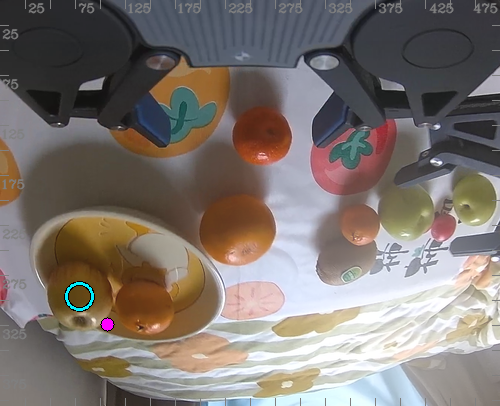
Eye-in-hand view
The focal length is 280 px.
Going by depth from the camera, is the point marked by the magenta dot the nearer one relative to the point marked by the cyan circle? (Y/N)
N.
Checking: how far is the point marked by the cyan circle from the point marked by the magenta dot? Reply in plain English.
They're about 9.4 centimetres apart.
